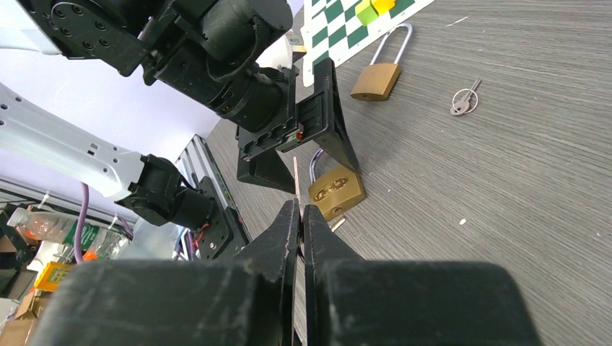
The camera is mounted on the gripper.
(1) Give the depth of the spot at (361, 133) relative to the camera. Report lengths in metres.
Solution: 0.382
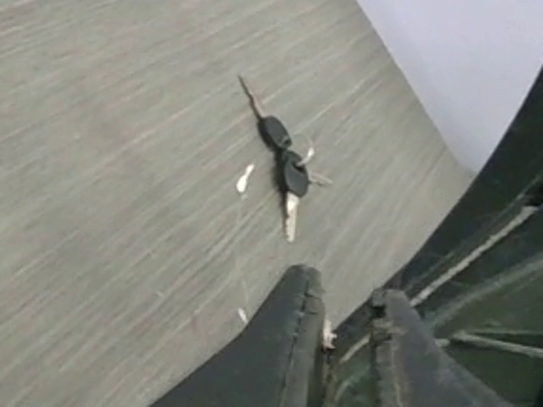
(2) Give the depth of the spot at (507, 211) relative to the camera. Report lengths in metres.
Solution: 0.195
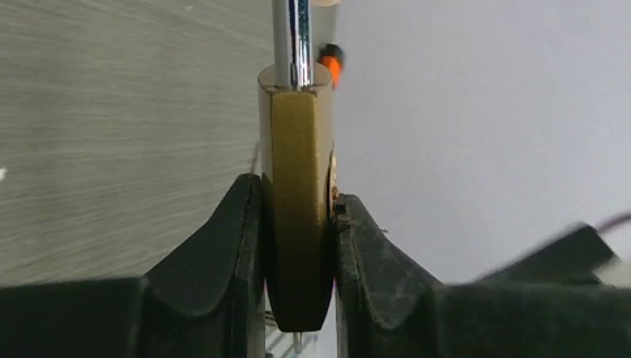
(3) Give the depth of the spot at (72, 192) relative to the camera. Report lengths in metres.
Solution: 0.280
